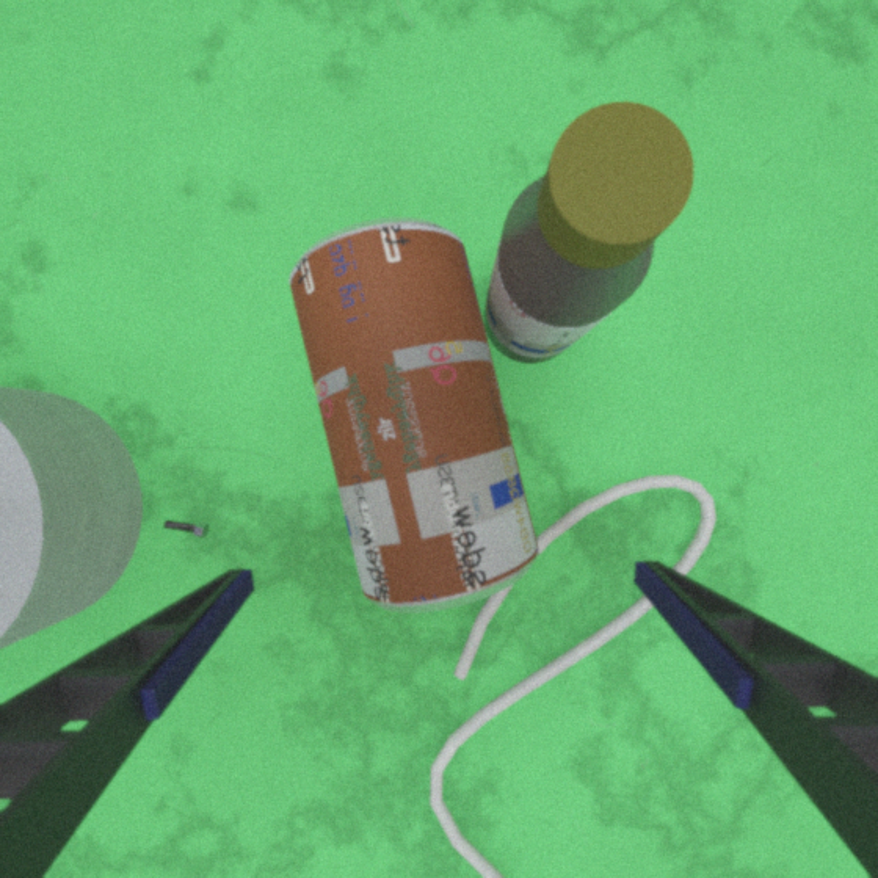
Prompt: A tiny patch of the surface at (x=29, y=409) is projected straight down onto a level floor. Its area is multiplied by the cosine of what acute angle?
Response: ~90 deg.

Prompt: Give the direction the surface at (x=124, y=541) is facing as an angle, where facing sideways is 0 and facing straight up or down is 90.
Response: ~0 deg.

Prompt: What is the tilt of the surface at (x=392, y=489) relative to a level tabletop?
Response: ~16 deg.

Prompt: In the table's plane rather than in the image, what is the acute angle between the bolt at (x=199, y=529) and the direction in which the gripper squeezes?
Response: ~10 deg.

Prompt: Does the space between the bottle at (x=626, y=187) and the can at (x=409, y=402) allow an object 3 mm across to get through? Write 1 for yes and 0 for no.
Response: 1

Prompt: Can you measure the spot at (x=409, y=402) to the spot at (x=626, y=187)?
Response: ~74 mm.

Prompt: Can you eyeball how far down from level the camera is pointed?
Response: ~88 deg.

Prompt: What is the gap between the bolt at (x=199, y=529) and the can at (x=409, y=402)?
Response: ~76 mm.

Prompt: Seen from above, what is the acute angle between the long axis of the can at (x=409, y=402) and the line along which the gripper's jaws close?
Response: ~78 deg.

